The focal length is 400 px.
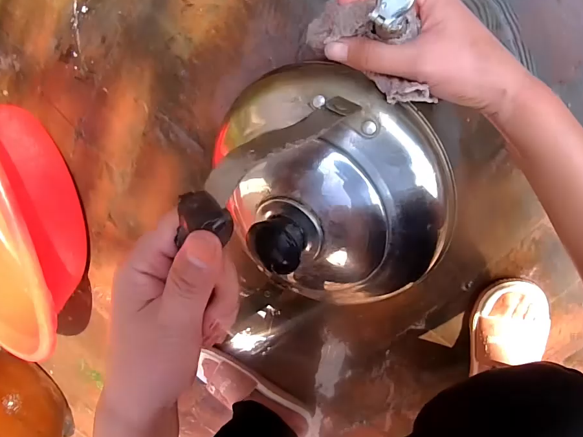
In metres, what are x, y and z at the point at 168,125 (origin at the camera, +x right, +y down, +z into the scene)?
(-0.175, -0.129, 0.528)

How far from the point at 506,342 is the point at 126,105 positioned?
24.91 inches

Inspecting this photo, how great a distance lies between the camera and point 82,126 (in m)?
0.576

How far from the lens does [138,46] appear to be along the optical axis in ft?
1.590

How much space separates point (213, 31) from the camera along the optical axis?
45.0 cm

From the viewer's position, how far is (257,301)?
1.011 ft

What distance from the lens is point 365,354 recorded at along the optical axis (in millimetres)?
605

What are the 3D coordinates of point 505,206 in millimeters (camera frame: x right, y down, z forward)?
(260, -16, 435)

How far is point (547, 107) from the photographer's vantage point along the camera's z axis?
0.206 meters

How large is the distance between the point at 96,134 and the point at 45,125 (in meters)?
0.134

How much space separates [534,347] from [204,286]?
19.56 inches

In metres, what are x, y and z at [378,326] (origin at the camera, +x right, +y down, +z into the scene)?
(0.127, 0.161, 0.566)

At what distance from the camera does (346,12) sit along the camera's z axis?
0.676 ft

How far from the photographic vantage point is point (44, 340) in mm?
551

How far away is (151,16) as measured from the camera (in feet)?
1.517

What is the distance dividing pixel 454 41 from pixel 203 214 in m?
0.165
